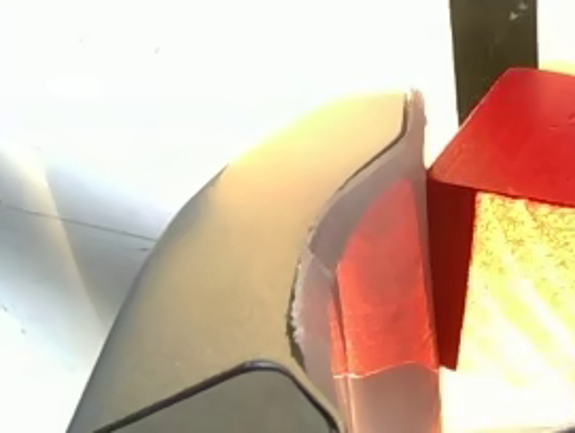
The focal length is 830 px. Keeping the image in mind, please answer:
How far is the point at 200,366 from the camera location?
0.079 meters

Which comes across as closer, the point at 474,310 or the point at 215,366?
the point at 215,366

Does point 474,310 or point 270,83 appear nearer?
point 474,310

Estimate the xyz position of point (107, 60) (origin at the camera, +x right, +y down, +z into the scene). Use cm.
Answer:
(-4.5, -4.0, 21.8)

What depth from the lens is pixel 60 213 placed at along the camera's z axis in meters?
0.268

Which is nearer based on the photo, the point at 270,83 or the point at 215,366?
the point at 215,366

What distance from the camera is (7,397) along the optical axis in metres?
0.368

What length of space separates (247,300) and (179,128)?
0.140 metres

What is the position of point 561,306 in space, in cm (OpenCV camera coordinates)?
(3.9, 1.3, 11.3)

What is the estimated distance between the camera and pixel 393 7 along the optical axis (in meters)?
0.165

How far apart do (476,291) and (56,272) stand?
19.9cm

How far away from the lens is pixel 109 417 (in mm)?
77

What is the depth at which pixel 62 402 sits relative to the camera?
13.53 inches

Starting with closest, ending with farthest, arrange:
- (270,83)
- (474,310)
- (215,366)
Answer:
(215,366) < (474,310) < (270,83)

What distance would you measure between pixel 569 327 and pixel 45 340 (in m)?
0.244

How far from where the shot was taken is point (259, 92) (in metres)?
0.197

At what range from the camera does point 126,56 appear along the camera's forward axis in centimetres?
21.3

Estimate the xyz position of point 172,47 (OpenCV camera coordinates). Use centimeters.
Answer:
(-2.7, -4.0, 20.3)

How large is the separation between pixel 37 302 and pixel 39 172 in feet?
0.213

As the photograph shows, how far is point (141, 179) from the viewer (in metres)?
0.238

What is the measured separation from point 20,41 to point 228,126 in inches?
2.54

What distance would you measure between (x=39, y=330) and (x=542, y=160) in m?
0.242

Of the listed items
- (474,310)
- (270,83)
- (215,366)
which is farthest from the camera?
(270,83)
